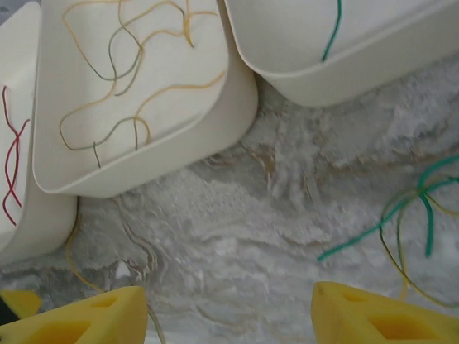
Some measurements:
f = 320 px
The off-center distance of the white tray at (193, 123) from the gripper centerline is 1.0 in to the left.
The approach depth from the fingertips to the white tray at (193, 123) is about 6.7 in.
